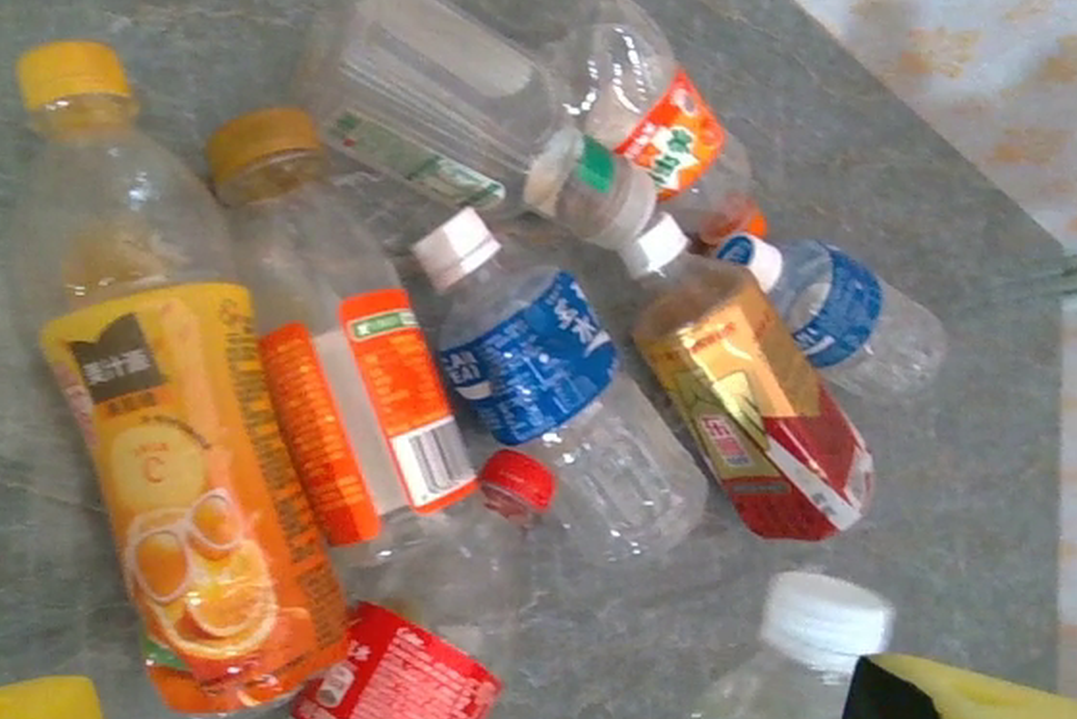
Input: Which direction, left or right in the image, do you nudge the orange bottle at x=172, y=471 to move it nearer the red-label bottle at x=394, y=692?
(1) left (2) right
Output: (2) right
Input: If a curtain were drawn across the photo starting from the left edge, would the orange bottle at x=172, y=471 be hidden before the centre is?
(1) no (2) yes
Output: (2) yes
